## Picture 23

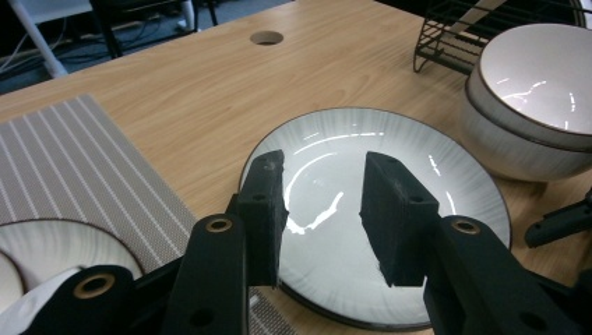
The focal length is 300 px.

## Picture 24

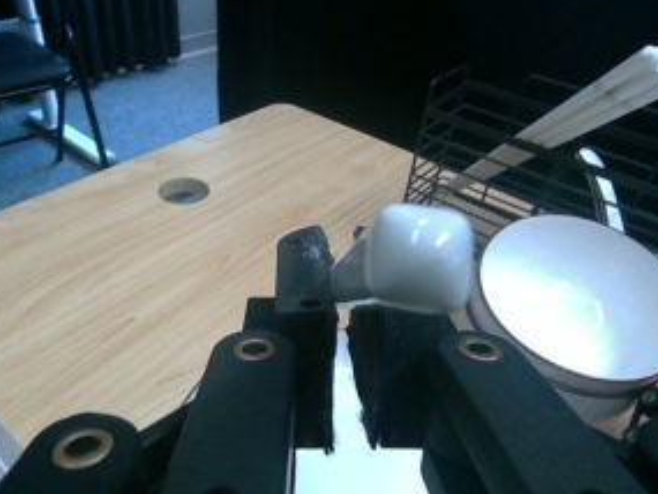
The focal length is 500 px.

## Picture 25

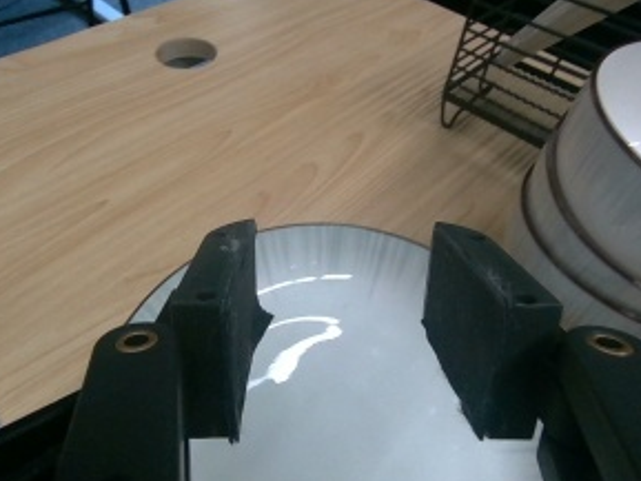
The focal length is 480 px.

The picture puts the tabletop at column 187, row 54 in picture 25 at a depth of 39 cm.
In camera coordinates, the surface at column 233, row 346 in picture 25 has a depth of 8 cm.
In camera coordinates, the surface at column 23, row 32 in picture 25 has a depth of 151 cm.
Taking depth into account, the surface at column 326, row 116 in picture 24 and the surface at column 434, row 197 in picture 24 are 125 cm apart.
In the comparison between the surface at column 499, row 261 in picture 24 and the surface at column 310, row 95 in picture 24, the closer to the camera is the surface at column 499, row 261 in picture 24.
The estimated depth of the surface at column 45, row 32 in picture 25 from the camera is 152 cm.
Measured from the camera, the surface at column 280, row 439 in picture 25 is 19 cm away.
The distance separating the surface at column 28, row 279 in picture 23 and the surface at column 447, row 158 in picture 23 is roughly 30 cm.
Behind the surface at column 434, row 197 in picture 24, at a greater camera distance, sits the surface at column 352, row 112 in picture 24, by 111 cm.
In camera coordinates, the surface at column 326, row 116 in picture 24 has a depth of 167 cm.
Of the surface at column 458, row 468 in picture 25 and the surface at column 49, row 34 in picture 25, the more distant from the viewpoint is the surface at column 49, row 34 in picture 25.
